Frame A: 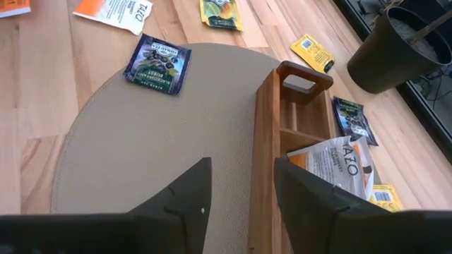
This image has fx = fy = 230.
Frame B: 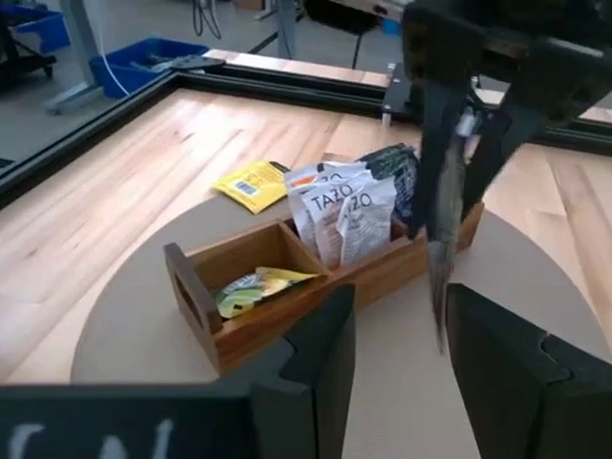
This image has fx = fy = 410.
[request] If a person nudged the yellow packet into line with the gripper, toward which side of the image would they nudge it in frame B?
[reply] right
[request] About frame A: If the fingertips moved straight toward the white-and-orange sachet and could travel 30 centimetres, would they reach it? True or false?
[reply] true
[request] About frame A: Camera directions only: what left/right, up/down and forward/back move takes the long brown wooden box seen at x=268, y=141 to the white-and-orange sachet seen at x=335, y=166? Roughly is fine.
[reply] right: 6 centimetres, down: 2 centimetres and back: 2 centimetres
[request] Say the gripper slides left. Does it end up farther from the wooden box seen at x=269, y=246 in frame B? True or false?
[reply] false
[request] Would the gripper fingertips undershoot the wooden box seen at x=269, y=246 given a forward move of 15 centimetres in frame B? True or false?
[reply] true
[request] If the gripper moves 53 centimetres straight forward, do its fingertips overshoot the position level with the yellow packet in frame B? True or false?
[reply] true
